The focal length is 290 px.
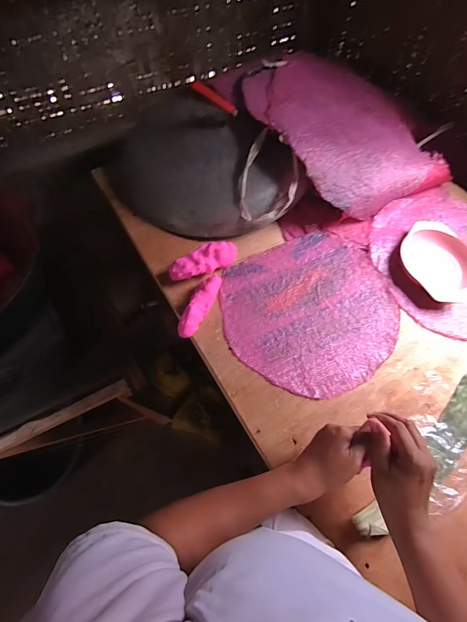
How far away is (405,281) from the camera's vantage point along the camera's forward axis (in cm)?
58.2

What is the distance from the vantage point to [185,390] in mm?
1335

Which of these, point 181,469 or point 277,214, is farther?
point 181,469

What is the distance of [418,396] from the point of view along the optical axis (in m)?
0.498

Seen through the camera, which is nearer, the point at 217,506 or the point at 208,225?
the point at 217,506

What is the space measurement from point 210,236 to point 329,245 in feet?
0.825

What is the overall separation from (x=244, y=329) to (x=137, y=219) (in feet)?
1.108

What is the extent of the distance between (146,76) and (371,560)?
127.8cm

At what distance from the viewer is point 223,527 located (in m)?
0.317

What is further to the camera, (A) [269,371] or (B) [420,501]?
(A) [269,371]

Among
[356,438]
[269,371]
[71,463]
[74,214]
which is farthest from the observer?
[74,214]

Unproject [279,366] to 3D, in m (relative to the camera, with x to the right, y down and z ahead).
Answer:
(0.081, 0.100, 0.509)

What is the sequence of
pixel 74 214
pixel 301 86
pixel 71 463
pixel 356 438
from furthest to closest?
pixel 74 214 → pixel 71 463 → pixel 301 86 → pixel 356 438

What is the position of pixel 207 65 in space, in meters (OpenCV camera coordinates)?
(-0.086, -0.784, 0.988)

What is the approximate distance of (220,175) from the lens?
614 mm

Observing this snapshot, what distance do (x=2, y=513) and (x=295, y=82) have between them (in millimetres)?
1842

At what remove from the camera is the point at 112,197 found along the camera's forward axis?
0.682 m

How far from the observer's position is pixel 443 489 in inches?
17.01

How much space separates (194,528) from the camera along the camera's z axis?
1.011 ft

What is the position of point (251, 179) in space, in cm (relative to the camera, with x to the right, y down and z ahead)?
(3.6, -26.0, 60.3)

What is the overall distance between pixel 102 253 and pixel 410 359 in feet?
4.160

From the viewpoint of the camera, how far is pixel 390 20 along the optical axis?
88.1cm

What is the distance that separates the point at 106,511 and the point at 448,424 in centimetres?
120.7
